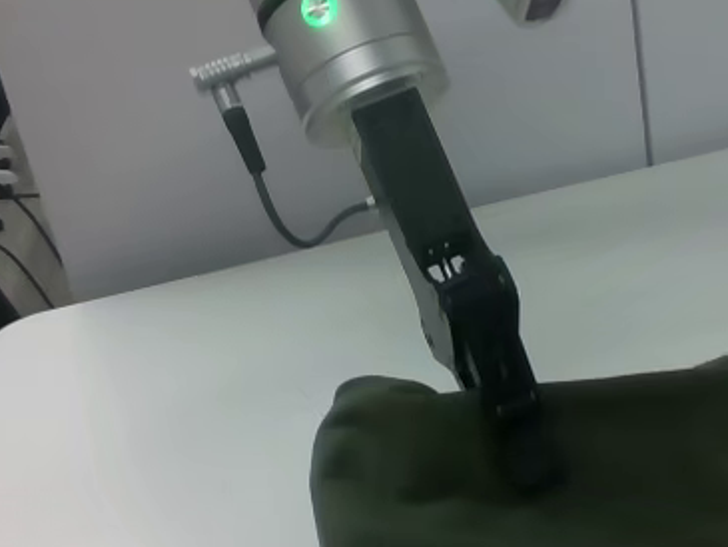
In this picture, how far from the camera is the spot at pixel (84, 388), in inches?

26.1 in or so.

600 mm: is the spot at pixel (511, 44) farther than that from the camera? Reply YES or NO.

YES

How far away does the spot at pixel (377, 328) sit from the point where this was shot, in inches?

25.8 in.

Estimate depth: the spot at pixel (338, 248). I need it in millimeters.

Approximately 788 mm.

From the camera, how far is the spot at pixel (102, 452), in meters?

0.588 m.

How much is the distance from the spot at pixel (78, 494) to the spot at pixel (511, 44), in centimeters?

That's roughly 41.8 cm.

